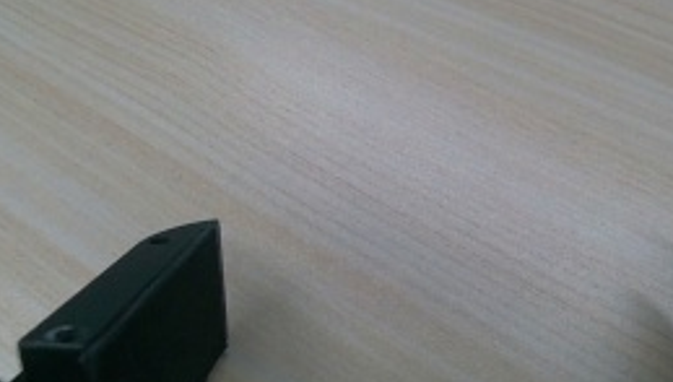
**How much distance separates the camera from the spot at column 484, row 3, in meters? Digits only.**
0.140

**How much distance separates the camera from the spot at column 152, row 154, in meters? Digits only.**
0.125

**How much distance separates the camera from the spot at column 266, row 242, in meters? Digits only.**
0.112

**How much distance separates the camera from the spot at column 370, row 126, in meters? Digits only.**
0.124

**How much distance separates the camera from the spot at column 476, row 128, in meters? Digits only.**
0.121

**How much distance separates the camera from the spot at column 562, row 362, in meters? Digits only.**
0.095

